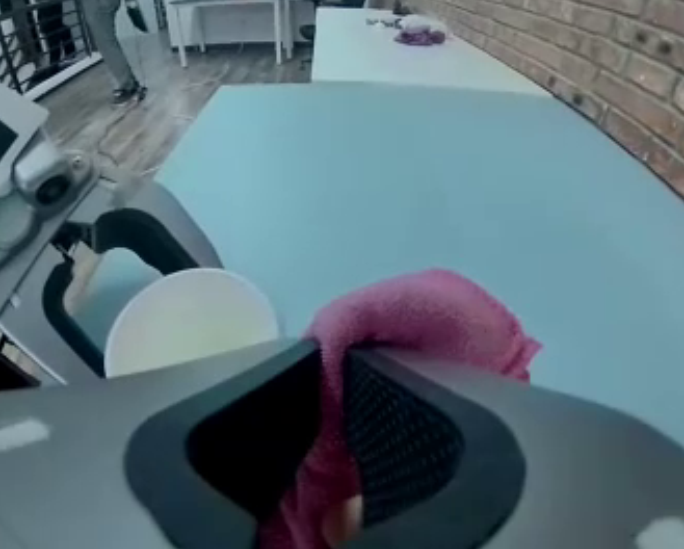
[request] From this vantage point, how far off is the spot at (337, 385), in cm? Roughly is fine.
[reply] The depth is 11 cm.
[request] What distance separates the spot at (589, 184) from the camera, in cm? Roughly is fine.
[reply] Close to 37 cm.
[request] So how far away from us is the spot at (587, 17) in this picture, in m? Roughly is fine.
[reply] Estimated at 0.41 m.
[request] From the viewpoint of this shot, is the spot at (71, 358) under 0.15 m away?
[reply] no
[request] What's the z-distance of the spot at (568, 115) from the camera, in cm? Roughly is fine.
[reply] It's about 53 cm away.
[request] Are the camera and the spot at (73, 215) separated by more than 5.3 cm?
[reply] yes
